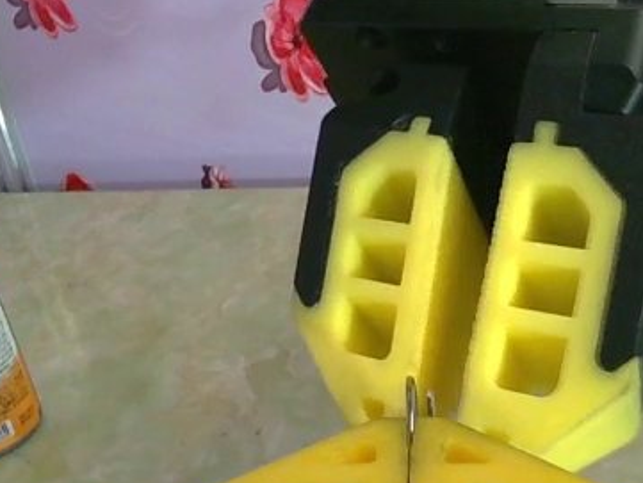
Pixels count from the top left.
Q: Pixel x=542, y=278 — depth? Report lengths in centimetres.
A: 11
Q: Looking at this photo, what's the depth of pixel x=221, y=309? Report lengths in centimetres.
A: 52
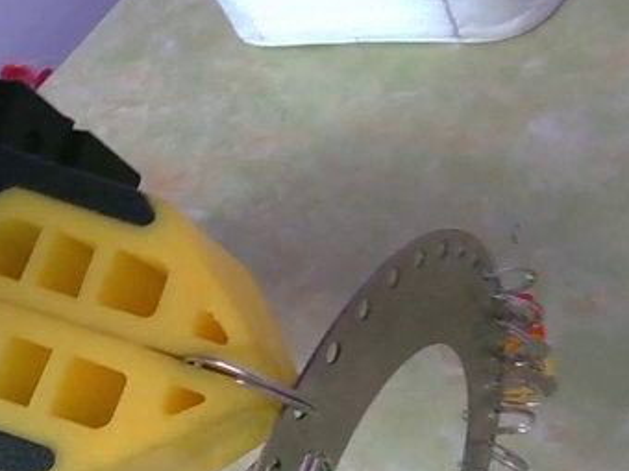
Q: Pixel x=568, y=133 — depth? Report lengths in centimetres.
A: 36
Q: Looking at this photo, what's the depth of pixel x=461, y=120? Report lengths in centimetres.
A: 40
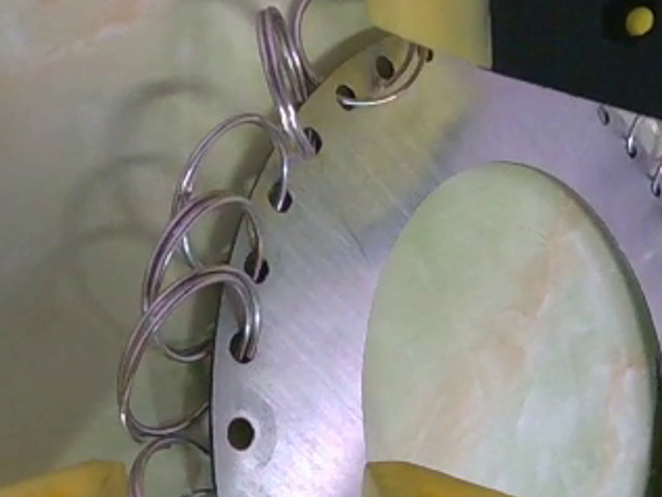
Q: Pixel x=422, y=157 — depth? Report lengths in centimetres.
A: 15
Q: Looking at this photo, what's the depth of pixel x=9, y=268? Report lengths in centimetres.
A: 10
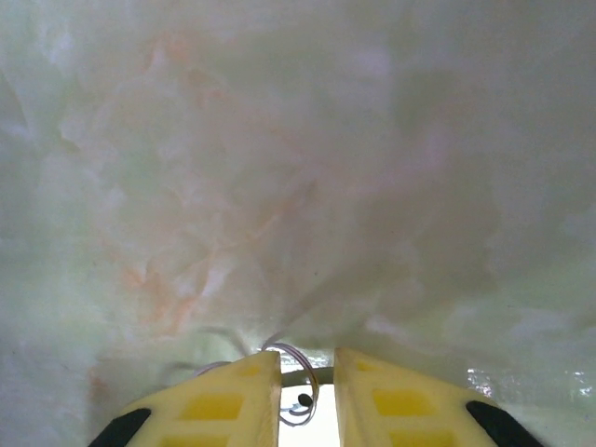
Q: Pixel x=331, y=84 — depth? Report lengths in centimetres.
A: 8
Q: Looking at this photo, what's the depth of pixel x=511, y=174? Report lengths in centimetres.
A: 8
